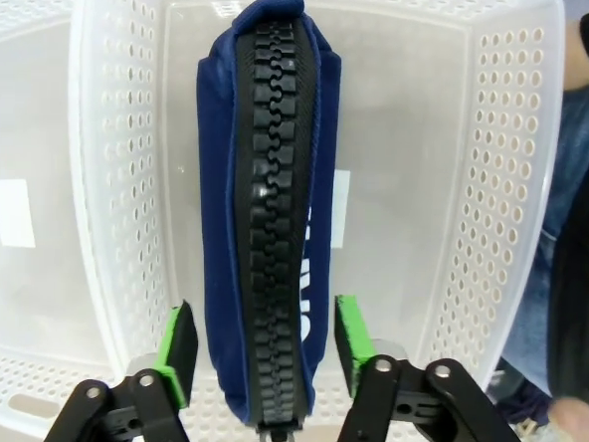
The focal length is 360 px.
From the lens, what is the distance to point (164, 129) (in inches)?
9.19

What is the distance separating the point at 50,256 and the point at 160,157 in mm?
129

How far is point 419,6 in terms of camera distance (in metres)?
0.19

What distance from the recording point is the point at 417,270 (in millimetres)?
237

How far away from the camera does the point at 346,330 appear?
12.5 cm

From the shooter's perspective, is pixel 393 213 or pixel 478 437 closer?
pixel 478 437

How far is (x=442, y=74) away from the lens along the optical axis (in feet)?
0.65

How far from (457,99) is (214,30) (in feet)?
0.53

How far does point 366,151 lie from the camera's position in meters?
0.22

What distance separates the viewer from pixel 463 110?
0.671 feet

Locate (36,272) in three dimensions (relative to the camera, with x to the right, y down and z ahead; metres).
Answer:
(-0.220, 0.041, 0.253)

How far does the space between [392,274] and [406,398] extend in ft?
0.49

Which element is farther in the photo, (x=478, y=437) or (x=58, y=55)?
(x=58, y=55)

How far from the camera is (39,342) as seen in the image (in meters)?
0.27

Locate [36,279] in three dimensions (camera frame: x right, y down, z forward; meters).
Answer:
(-0.223, 0.048, 0.255)

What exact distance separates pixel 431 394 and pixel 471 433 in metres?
0.02

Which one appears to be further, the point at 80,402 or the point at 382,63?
the point at 382,63
